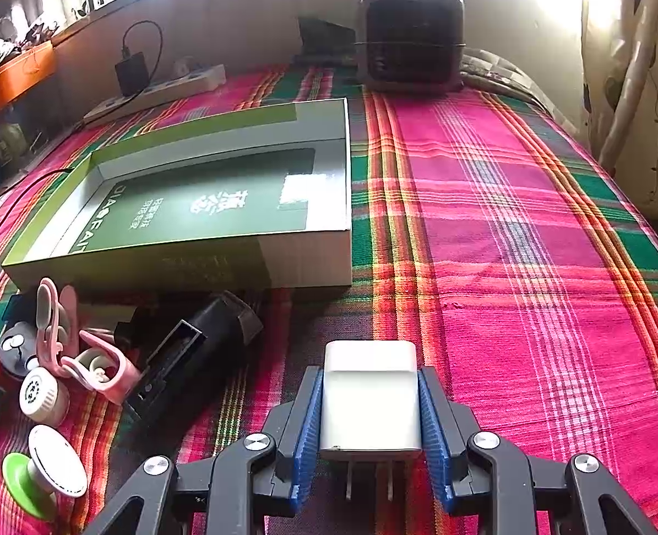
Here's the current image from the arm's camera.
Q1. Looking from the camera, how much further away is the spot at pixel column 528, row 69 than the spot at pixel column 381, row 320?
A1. 293 millimeters.

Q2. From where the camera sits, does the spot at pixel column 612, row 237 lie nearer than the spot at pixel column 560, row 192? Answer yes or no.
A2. Yes.

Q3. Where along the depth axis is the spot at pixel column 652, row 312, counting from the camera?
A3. 126 millimeters.

